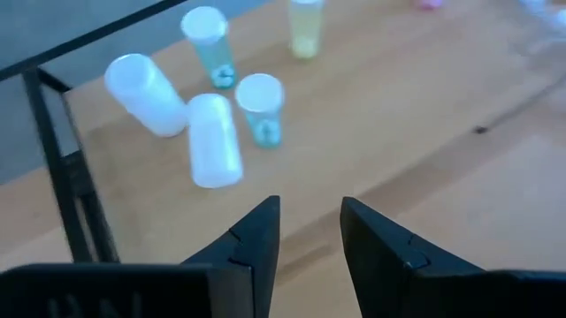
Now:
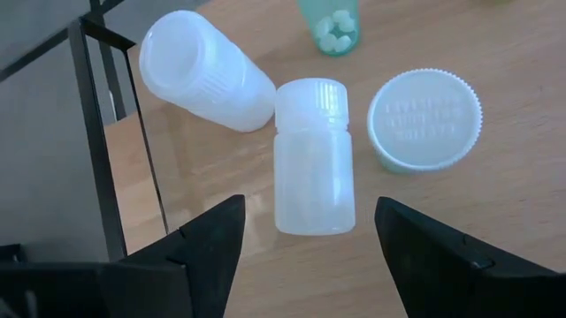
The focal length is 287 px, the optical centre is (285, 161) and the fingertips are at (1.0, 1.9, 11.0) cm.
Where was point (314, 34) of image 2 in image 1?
[210, 77]
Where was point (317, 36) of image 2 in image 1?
[212, 78]
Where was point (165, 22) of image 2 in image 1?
[124, 60]
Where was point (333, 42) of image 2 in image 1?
[222, 81]
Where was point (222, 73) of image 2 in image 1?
[158, 90]
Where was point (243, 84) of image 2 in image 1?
[169, 100]
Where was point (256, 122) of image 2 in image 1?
[175, 129]
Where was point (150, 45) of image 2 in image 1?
[113, 72]
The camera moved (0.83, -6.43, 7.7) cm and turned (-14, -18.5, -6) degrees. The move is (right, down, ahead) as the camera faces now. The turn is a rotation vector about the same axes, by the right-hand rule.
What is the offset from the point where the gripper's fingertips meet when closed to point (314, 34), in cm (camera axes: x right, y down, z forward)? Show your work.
Same point in image 1: (210, 77)
Lens distortion: small
Without the rotation = (210, 77) rotated by (14, 18.5, 6) degrees = (315, -7)
Parallax in y = -7 − 34 = -41 px
Pixels from centre = -7 − 161 = -168 px
Depth = (focal length × move down − pixels from centre × move ahead) / parallax = (287 × (-6.43) − (-168) × 7.7) / (-41) = (-1845.41 − (-1293.6)) / (-41) = -551.81 / (-41) = 13.5 cm
Right of the camera = (x − centre x) × depth / focal length = (314 − 285) × 13.5 / 287 = 1.4 cm
Down from the camera = (y − centre y) × depth / focal length = (34 − 161) × 13.5 / 287 = -6.0 cm
Offset = (right, down, depth) − fingertips = (1.4, -6.0, 13.5) − (1.0, 1.9, 11.0) = (0.4, -7.9, 2.5) cm
Between the fingers? no
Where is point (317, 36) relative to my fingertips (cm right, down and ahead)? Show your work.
Same point in image 1: (212, 78)
Lens distortion: small
Without the rotation = (212, 78) rotated by (14, 18.5, 6) degrees = (317, -6)
Parallax in y = -6 − 36 = -42 px
Pixels from centre = -6 − 161 = -167 px
Depth = (focal length × move down − pixels from centre × move ahead) / parallax = (287 × (-6.43) − (-167) × 7.7) / (-42) = (-1845.41 − (-1285.9)) / (-42) = -559.51 / (-42) = 13.3 cm
Right of the camera = (x − centre x) × depth / focal length = (317 − 285) × 13.3 / 287 = 1.5 cm
Down from the camera = (y − centre y) × depth / focal length = (36 − 161) × 13.3 / 287 = -5.8 cm
Offset = (right, down, depth) − fingertips = (1.5, -5.8, 13.3) − (1.0, 1.9, 11.0) = (0.5, -7.7, 2.3) cm
Between the fingers? no
